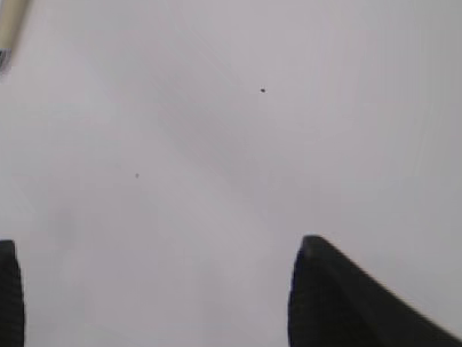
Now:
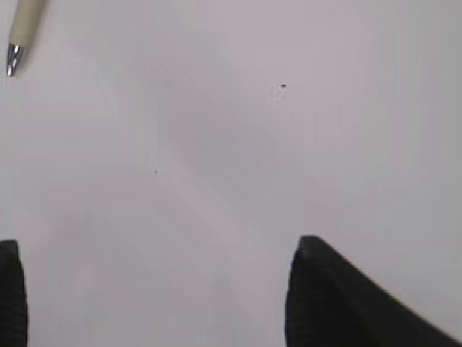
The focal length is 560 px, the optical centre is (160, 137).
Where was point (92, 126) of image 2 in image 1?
[73, 129]
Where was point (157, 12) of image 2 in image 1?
[138, 17]
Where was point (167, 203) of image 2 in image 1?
[148, 205]
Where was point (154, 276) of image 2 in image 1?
[135, 277]
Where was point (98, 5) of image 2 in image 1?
[80, 9]
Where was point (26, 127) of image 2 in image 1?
[8, 130]
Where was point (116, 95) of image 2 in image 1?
[97, 99]
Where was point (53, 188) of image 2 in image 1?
[35, 190]
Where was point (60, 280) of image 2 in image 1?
[41, 281]
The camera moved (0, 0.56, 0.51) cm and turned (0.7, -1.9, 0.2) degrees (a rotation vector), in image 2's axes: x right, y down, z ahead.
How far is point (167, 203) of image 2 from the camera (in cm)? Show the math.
Match in image 1: (148, 205)
Lens distortion: small
Without the rotation = (148, 205) rotated by (-0.7, 1.9, -0.2) degrees = (167, 212)
Disparity in y = 212 - 203 = 9 px, too small to triangulate
Depth ~ 29.4 cm
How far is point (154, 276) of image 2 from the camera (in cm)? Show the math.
Match in image 1: (135, 277)
Lens distortion: small
Without the rotation = (135, 277) rotated by (-0.7, 1.9, -0.2) degrees = (154, 284)
Disparity in y = 284 - 276 = 8 px, too small to triangulate
Depth ~ 29.6 cm
